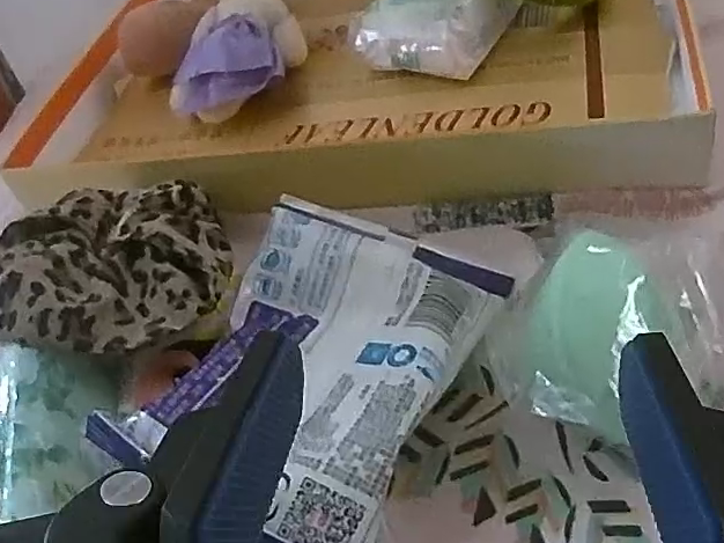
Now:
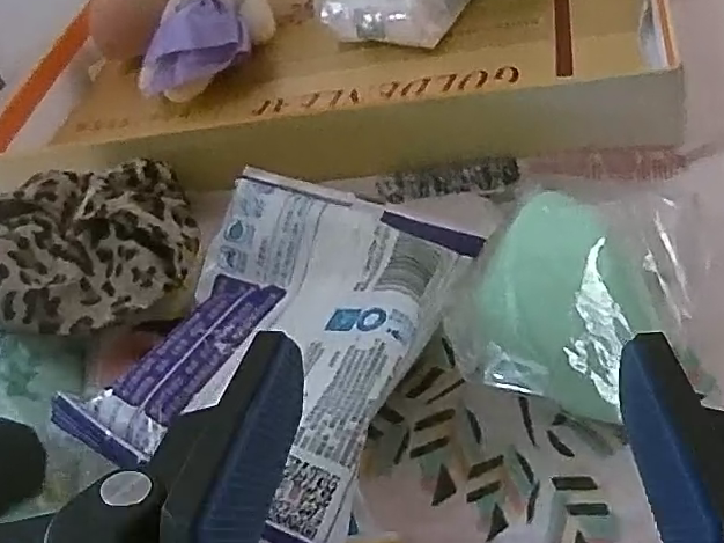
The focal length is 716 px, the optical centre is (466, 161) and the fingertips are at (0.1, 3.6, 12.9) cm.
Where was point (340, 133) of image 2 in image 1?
[375, 163]
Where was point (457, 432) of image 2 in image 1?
[496, 456]
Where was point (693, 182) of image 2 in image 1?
[720, 221]
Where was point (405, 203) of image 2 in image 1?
[441, 234]
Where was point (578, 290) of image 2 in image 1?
[619, 323]
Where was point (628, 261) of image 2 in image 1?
[665, 298]
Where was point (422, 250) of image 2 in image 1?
[452, 289]
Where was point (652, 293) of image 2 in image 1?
[686, 328]
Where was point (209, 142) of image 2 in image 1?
[244, 167]
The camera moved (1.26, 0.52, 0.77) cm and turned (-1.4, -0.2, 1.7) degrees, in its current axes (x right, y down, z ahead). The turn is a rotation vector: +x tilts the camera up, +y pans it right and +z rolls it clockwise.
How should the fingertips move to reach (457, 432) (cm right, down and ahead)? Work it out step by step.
In image 1: (496, 456)
Lens distortion: large, but it mostly cancels out here
Without the rotation = (496, 456) rotated by (1.4, 0.2, -1.7) degrees = (507, 435)
Disparity in x = 507 - 457 = 50 px
Pixels from centre = 507 - 466 = 41 px
Depth = (focal length · move right - pixels from centre · move ahead) / disparity = (716 · 1.26 - 41 · 0.77) / 50 = (902.16 - 31.57) / 50 = 870.59 / 50 = 17.4 cm
Right of the camera ≈ -0.2 cm
Down from the camera ≈ 6.9 cm
From the fingertips = (right, down, depth) - fingertips = (-0.2, 6.9, 17.4) - (0.1, 3.6, 12.9) = (-0.3, 3.3, 4.5) cm
Between the fingers? no
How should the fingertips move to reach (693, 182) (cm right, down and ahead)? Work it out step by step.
In image 1: (720, 221)
Lens distortion: too large to triangulate
Depth ≈ 21.1 cm
Right of the camera ≈ 6.9 cm
Down from the camera ≈ 0.6 cm
From the fingertips = (right, down, depth) - fingertips = (6.9, 0.6, 21.1) - (0.1, 3.6, 12.9) = (6.8, -3.0, 8.2) cm
Between the fingers? no
